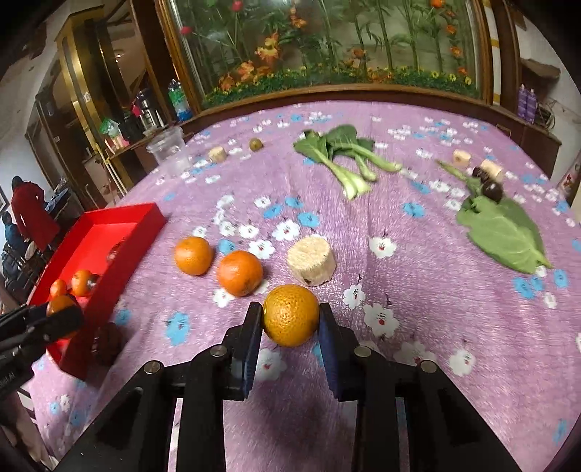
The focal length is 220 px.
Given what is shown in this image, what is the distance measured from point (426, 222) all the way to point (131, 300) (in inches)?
11.81

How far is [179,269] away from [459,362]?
22.8 cm

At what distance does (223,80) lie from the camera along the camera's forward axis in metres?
1.046

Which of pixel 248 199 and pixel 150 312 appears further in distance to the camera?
pixel 248 199

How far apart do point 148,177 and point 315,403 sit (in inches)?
20.69

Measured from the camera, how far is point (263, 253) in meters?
0.191

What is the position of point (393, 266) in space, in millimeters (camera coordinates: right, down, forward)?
(80, 12, 155)

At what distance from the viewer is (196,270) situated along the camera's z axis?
17.9 cm

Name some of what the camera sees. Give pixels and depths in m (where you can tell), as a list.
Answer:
- big green leaf (505,232)
- clear plastic cup (169,151)
- small green fruit (255,144): 0.353 m
- bench (417,326): 0.121 m
- pale cob chunk (311,259): 0.147 m
- yellow-orange fruit (290,320): 0.103 m

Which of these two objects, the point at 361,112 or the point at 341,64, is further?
the point at 341,64

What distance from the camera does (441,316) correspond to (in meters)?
0.119

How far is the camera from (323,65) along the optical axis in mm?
893

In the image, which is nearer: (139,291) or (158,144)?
(139,291)

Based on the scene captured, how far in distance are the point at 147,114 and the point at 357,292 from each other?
6.441 feet

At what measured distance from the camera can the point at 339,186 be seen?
234mm

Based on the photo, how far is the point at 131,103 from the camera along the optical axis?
1.309 meters

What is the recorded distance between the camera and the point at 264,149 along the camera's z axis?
35.8 cm

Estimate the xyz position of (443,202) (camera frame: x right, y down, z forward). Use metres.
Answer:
(0.166, -0.051, 0.190)
